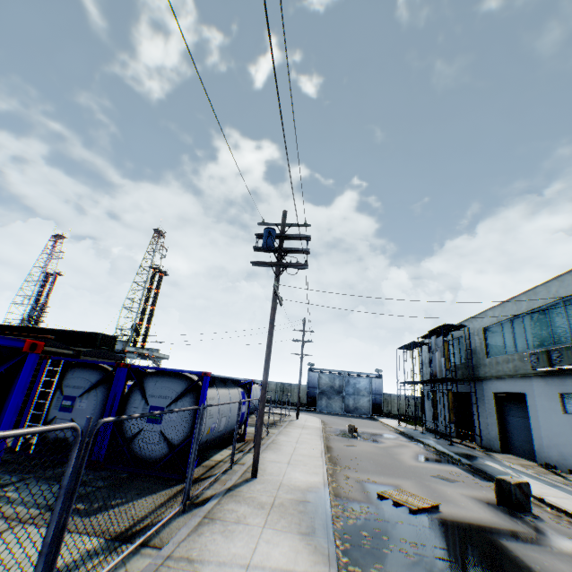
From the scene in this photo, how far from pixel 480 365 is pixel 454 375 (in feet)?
15.7

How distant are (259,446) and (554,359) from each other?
51.3 feet

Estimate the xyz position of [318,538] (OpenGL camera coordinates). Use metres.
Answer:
(0.66, -5.12, -5.80)

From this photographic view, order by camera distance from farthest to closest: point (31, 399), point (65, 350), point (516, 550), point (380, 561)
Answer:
point (65, 350)
point (31, 399)
point (516, 550)
point (380, 561)

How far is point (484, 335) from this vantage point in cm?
2262

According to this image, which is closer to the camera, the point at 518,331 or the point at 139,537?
the point at 139,537

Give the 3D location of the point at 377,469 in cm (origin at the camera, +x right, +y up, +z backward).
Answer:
(405, -811, -1264)

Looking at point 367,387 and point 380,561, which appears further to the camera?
point 367,387

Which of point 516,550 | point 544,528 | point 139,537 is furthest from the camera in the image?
point 544,528

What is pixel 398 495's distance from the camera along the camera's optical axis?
8999 millimetres

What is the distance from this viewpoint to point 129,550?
14.7 feet

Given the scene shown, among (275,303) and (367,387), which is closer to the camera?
(275,303)

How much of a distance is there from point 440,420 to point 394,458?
18.4 m

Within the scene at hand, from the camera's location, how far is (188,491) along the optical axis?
6.54m

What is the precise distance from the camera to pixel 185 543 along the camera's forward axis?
5130 millimetres

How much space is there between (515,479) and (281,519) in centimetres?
850

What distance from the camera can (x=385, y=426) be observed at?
3171 centimetres

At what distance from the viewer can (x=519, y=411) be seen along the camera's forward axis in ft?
61.5

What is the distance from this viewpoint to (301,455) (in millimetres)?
12927

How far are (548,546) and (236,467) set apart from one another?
28.4 feet

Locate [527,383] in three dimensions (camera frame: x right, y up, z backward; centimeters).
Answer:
(1493, -604, -1773)

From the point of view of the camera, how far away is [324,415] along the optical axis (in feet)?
122

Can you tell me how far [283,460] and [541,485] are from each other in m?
10.8
